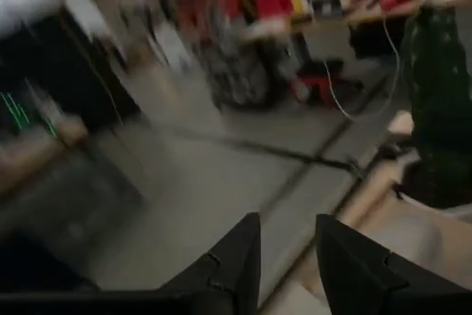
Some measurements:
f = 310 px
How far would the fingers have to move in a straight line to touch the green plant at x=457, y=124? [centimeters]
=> 31.9 cm.
